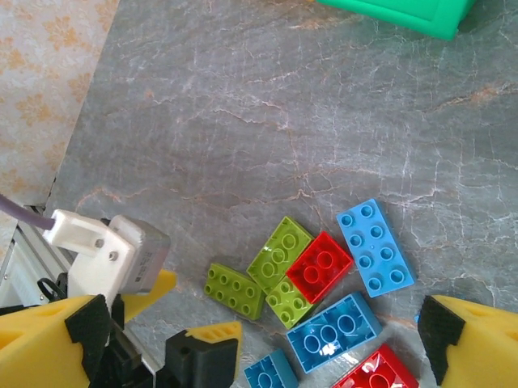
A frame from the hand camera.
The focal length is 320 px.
[INFO] the light blue brick located at 385,271 max extent: 6.2 centimetres
[INFO] the light blue brick located at 385,271 width (real): 3.1 centimetres
[INFO] measured distance the small red lego located at 324,263 to the green container located at 435,18: 18.4 centimetres
